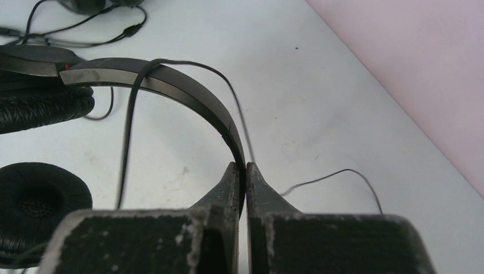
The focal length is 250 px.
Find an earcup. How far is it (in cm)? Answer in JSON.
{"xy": [34, 108], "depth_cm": 10.6}
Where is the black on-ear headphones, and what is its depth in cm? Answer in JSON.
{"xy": [47, 78], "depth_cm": 10.7}
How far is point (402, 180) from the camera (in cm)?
47.8
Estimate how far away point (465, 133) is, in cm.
46.4
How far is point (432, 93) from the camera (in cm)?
46.6
